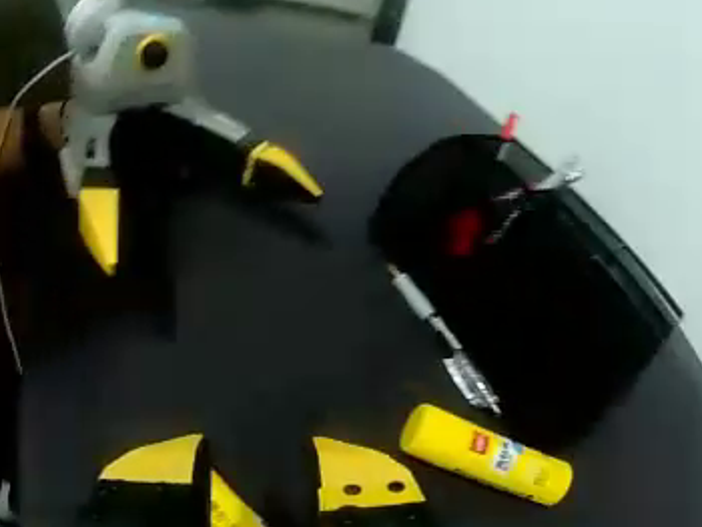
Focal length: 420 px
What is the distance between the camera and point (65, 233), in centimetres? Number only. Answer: 25
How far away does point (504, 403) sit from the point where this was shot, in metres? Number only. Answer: 0.27
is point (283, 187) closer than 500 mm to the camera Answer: yep
